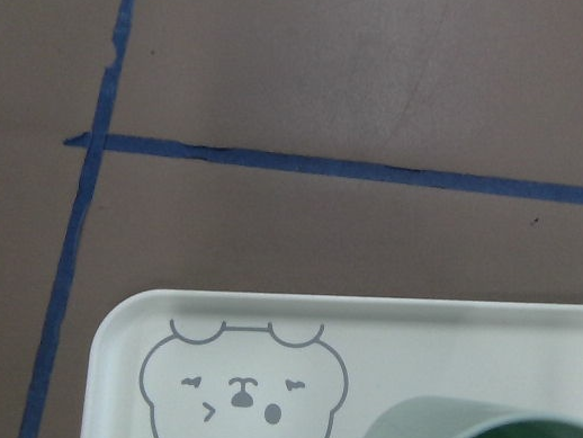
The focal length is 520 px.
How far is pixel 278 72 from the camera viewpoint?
298 mm

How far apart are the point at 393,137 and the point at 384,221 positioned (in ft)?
0.16

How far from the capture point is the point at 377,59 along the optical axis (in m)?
0.30

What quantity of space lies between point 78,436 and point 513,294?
0.755 feet

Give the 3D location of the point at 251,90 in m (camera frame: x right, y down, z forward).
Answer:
(-0.022, -0.072, 0.297)

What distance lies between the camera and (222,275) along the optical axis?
0.27 m

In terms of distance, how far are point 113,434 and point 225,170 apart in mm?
144

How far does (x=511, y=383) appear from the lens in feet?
0.82

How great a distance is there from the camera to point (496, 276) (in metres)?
0.27

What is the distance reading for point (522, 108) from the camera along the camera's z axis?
0.939 ft

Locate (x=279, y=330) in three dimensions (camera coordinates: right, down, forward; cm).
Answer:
(-0.6, 5.7, 26.3)

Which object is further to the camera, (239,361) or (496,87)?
(496,87)

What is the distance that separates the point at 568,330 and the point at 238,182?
0.615 ft

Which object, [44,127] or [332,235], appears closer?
[332,235]

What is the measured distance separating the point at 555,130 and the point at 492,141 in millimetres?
36

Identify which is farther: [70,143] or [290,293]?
[70,143]

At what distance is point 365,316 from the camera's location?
26.2 centimetres

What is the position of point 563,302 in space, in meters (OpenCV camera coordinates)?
(0.139, 0.043, 0.260)

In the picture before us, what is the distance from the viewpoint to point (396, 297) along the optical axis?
0.27m

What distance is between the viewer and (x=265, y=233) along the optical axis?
27.7 centimetres

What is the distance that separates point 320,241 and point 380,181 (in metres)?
0.05
